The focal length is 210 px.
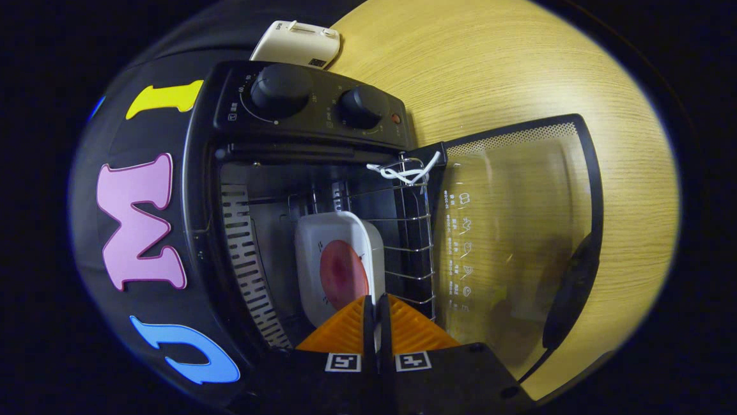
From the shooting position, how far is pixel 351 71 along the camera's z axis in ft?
0.871

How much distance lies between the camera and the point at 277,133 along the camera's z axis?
3.99 inches

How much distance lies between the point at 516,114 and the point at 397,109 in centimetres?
10.7

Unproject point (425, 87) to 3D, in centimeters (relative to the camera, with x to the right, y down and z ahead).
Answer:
(5.8, -14.6, 18.2)

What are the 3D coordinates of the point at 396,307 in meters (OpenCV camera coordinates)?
(0.018, 0.074, 0.120)

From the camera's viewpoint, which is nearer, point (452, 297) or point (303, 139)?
point (303, 139)

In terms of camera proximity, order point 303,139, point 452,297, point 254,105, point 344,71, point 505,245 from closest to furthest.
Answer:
point 254,105 → point 303,139 → point 505,245 → point 452,297 → point 344,71

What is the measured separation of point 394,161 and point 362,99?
68 millimetres

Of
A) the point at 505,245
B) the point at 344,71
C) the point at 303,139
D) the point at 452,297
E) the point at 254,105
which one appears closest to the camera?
the point at 254,105

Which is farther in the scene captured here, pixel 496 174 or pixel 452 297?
pixel 452 297

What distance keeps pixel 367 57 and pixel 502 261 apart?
13.52 inches

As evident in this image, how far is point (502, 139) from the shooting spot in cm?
13.7

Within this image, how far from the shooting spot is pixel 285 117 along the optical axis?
10.4cm

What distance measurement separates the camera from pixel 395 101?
0.170 metres

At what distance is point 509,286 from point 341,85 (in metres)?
0.232

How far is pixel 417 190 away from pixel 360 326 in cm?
11.9

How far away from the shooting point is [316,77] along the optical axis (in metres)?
0.117

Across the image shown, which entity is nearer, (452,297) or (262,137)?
(262,137)

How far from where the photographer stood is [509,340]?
12.9cm

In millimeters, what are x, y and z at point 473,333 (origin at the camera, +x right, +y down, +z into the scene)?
(108, 151, 161)

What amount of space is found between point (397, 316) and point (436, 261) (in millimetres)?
99

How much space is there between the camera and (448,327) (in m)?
0.183

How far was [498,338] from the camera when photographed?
13.9cm
